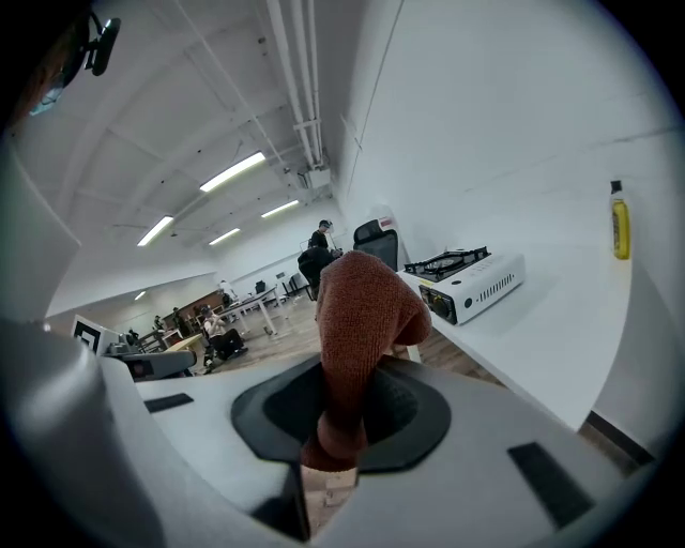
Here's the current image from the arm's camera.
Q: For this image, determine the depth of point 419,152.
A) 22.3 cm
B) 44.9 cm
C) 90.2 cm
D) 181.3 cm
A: C
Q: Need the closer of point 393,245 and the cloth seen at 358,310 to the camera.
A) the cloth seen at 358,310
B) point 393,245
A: A
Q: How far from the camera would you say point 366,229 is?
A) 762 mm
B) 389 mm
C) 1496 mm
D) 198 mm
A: C
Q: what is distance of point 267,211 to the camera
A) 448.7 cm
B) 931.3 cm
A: A
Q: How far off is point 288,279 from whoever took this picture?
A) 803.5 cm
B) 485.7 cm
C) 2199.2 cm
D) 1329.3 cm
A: B
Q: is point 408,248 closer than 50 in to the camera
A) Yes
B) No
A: B
